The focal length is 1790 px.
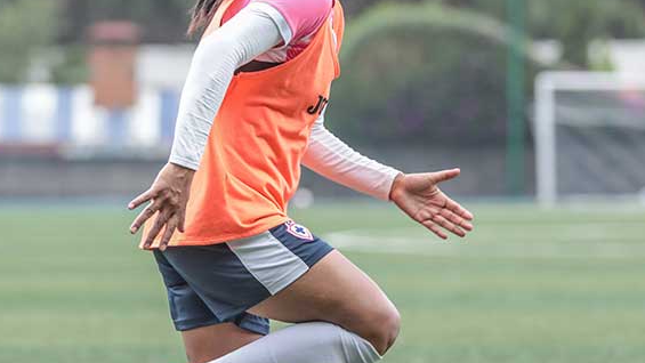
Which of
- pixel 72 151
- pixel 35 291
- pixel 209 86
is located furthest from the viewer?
pixel 72 151

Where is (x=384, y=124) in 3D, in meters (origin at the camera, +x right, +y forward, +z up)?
(1.35, 39.36, 1.24)

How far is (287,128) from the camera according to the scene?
177 inches

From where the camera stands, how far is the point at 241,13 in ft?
13.7

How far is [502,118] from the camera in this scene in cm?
3905

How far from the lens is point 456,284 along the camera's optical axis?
52.6 feet

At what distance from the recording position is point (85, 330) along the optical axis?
12.1 metres

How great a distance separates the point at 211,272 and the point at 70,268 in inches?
552

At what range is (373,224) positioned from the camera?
2704 cm

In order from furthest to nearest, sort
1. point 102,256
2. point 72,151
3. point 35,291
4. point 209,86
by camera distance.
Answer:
point 72,151 → point 102,256 → point 35,291 → point 209,86

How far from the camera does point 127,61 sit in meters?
39.5

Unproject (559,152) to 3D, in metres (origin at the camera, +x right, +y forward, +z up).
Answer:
(4.96, 37.43, 0.61)

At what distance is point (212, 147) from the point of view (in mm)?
4355

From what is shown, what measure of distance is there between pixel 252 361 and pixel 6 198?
33.2 metres

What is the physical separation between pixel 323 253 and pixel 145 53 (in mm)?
35665

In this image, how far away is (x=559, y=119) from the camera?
37828 mm

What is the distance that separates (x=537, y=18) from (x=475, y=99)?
15.9 m

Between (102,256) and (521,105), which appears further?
(521,105)

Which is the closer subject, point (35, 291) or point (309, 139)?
point (309, 139)

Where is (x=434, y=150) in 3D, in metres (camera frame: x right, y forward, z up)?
(2.44, 39.03, 0.68)

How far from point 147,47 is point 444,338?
1137 inches

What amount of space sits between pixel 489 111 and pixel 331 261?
35.3 m

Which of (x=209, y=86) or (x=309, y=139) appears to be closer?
(x=209, y=86)
